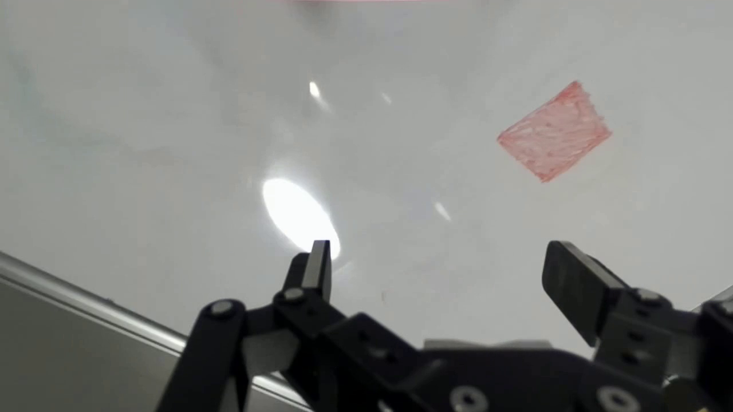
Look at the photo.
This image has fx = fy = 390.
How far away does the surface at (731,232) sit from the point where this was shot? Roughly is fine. Approximately 37 cm.
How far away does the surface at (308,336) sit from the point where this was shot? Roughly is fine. Approximately 10 cm.
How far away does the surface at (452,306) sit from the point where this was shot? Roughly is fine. Approximately 37 cm.
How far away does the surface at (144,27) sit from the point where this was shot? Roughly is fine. Approximately 21 cm.
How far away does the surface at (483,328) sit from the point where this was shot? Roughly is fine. Approximately 39 cm.
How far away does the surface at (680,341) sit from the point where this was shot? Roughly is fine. Approximately 10 cm.
